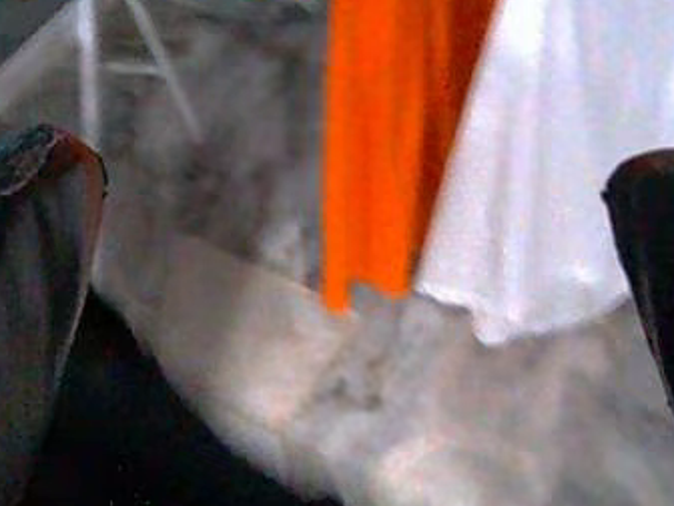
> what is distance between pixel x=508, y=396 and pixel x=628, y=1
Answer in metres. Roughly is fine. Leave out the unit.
0.52
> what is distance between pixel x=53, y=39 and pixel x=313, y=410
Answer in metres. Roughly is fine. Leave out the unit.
0.55
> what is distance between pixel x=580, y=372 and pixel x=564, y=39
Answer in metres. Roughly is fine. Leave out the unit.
0.50
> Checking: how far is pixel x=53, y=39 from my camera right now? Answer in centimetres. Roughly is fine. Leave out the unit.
93
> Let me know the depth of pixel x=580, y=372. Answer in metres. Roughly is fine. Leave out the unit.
1.00
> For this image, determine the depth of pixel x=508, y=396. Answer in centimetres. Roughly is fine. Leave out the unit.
99
